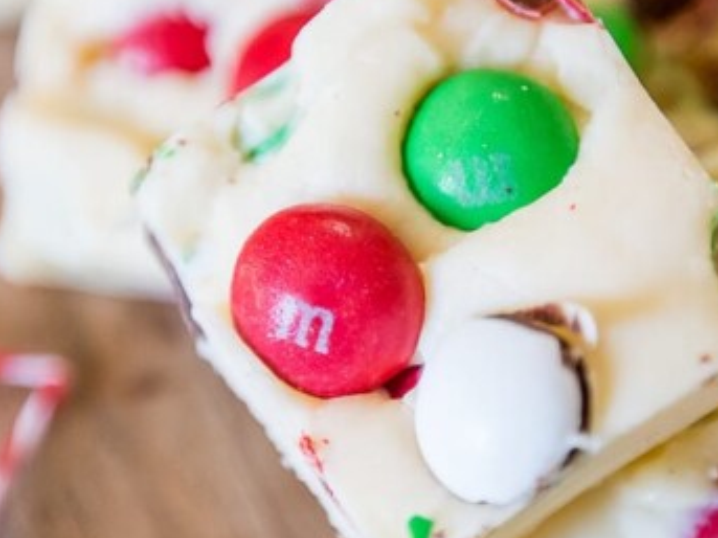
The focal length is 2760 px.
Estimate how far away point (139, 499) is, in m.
0.234
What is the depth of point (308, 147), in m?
0.198
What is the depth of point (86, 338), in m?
0.243
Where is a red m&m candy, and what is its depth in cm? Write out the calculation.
Location: (327, 300)
Opposite edges: (254, 231), (402, 369)
Size in the image = sqrt((402 - 254)**2 + (369 - 231)**2) = 202 px
True size ~ 1.4 cm
Distance = focal length * true size / size in the image = 2760 * 1.4 / 202 = 19.1 cm
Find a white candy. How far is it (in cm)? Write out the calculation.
Location: (497, 411)
Opposite edges: (478, 501), (515, 323)
Size in the image = sqrt((515 - 478)**2 + (501 - 323)**2) = 182 px
True size ~ 1.2 cm
Distance = focal length * true size / size in the image = 2760 * 1.2 / 182 = 18.2 cm
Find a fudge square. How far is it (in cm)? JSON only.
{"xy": [459, 256], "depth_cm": 19.4}
